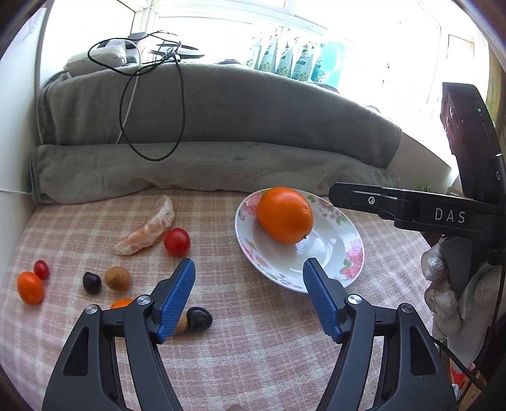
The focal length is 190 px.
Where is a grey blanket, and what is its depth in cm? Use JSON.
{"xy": [85, 173], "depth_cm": 23.0}
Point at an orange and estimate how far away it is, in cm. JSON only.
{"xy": [283, 211], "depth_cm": 22.2}
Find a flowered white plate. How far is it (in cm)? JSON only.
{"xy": [334, 242], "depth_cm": 26.3}
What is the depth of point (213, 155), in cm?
28.6
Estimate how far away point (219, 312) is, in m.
0.175
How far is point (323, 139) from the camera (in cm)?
35.2
